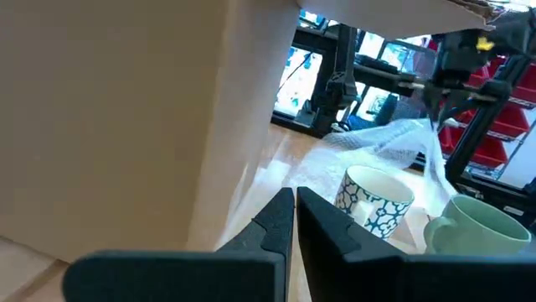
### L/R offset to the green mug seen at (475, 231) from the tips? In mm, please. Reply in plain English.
Around 230 mm right.

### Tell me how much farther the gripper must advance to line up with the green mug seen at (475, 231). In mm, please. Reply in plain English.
169 mm.

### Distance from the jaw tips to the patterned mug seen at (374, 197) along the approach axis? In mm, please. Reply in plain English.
I'd say 169 mm.

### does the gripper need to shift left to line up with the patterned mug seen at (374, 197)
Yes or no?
No

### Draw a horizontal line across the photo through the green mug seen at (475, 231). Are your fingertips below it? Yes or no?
No.

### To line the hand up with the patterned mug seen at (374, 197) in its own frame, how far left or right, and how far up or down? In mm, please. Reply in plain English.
The gripper should go 105 mm right and 93 mm down.

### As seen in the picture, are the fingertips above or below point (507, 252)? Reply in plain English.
In the picture, the fingertips are above point (507, 252).

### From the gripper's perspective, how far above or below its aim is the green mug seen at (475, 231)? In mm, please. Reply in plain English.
138 mm down.

